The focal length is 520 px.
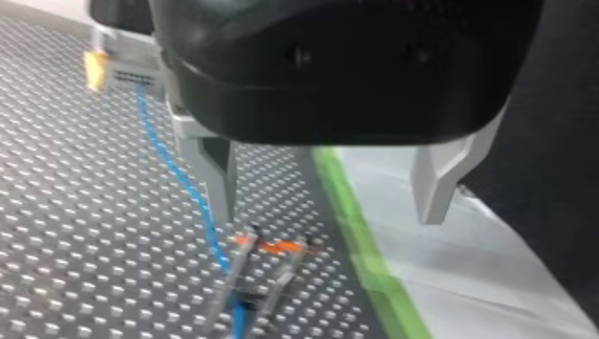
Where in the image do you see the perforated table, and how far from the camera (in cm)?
[19, 220], 39.9 cm

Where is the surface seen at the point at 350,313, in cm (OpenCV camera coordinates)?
(4.5, 12.8, 46.5)

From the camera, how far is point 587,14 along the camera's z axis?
2.566 ft

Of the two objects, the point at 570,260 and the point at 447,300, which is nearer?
the point at 447,300

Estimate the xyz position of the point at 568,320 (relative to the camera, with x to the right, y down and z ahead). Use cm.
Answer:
(32.3, 18.2, 63.6)

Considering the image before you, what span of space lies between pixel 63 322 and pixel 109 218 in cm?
11.6

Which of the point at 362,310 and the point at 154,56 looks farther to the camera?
the point at 362,310

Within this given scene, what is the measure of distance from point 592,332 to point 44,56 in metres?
0.742

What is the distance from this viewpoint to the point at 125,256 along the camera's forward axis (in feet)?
1.352

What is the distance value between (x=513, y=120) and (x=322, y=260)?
1.635 ft

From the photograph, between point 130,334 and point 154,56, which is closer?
point 130,334

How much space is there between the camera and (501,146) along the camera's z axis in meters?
0.871

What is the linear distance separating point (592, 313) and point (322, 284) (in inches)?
15.69

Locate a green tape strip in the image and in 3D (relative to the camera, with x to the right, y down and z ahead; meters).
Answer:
[369, 263], at (0.073, 0.098, 0.543)

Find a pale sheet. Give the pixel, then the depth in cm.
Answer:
[487,305], 57.7 cm

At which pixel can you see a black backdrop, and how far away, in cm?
(591, 134), 75.1 cm

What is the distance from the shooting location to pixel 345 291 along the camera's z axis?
490 mm

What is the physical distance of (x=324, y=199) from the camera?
0.621 m

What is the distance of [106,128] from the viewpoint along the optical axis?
0.558 meters

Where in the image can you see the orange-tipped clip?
[283,246]

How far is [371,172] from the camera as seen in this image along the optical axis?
29.69 inches

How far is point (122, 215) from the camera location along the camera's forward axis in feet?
1.483
